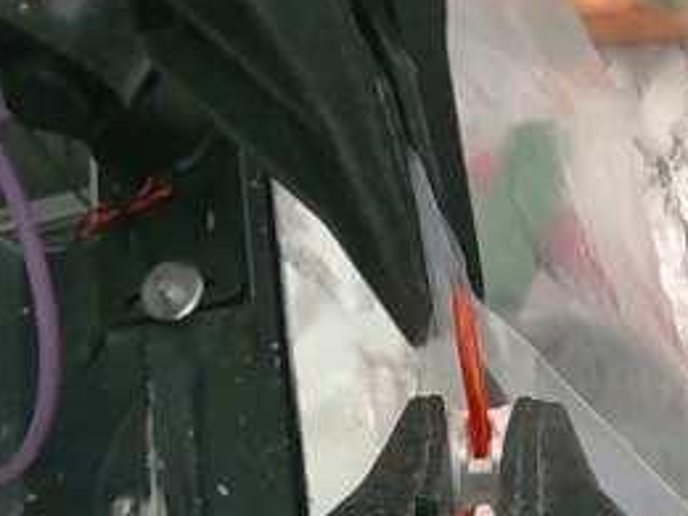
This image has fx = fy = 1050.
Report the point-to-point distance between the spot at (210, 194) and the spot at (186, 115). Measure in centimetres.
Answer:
Around 4 cm, point to point.
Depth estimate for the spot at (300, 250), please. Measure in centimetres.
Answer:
Somewhere near 50 cm.
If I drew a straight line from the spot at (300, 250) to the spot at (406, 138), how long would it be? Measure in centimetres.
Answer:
It comes to 34 cm.
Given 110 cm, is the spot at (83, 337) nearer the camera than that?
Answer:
yes
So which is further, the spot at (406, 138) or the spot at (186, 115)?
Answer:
My answer is the spot at (186, 115).
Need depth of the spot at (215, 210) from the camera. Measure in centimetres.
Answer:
Somewhere near 52 cm.
